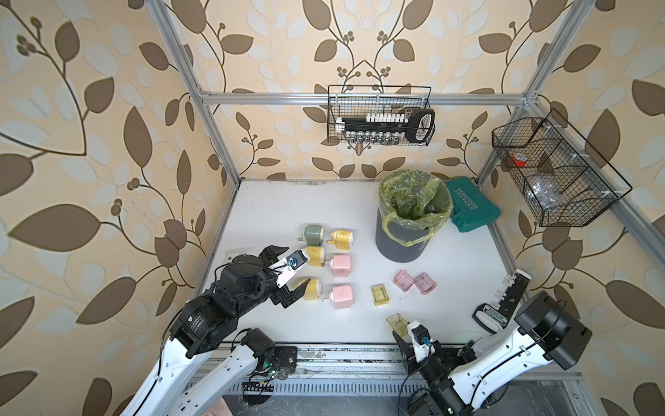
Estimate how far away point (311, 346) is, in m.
0.78
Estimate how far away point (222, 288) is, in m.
0.46
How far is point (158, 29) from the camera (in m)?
0.76
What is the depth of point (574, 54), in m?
0.77
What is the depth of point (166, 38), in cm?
77.3
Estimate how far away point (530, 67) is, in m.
0.86
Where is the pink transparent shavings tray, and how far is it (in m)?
(402, 278), 0.917 m
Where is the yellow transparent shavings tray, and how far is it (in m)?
(381, 297), 0.875 m
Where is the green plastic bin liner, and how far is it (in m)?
(412, 204), 0.905 m
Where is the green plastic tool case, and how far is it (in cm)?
(473, 208), 105.6 cm
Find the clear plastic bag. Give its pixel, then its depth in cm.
(544, 189), 73.8 cm
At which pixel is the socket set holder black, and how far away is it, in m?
(415, 126), 0.848 m
